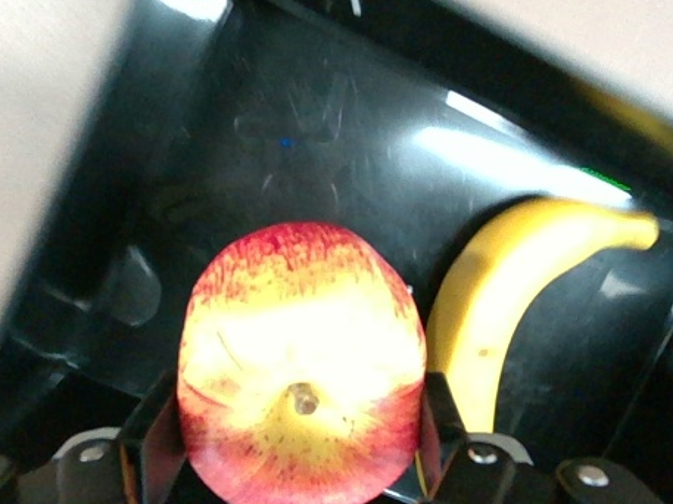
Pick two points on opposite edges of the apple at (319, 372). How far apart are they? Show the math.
Physical size ≈ 6.0 cm
Edge pixels: (178, 372), (423, 372)
Size in the image = 423 − 178 = 245 px
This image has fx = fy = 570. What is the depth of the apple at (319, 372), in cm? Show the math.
Depth = focal length × physical size / size in the image = 570 × 6.0 / 245 = 14.0 cm
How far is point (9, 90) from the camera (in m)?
0.279
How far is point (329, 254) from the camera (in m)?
0.152
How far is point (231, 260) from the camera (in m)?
0.153
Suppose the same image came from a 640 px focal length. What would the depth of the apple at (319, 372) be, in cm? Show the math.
Depth = focal length × physical size / size in the image = 640 × 6.0 / 245 = 15.7 cm
